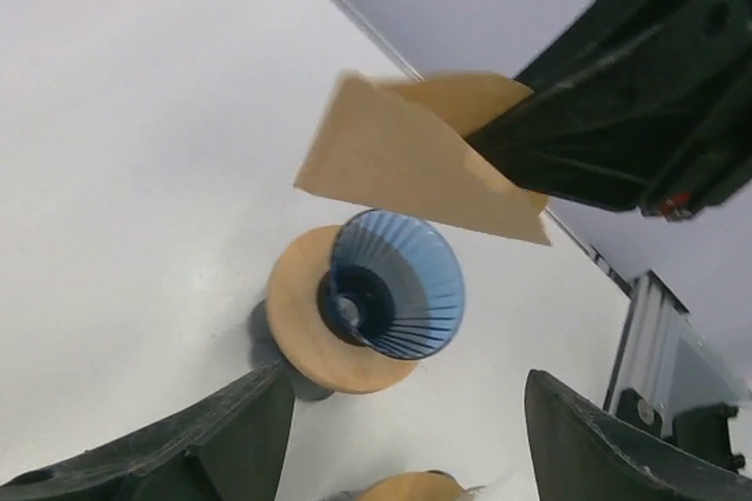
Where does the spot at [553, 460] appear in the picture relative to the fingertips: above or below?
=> below
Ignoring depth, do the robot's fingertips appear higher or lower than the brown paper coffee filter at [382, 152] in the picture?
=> lower
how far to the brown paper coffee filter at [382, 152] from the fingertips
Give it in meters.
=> 0.065
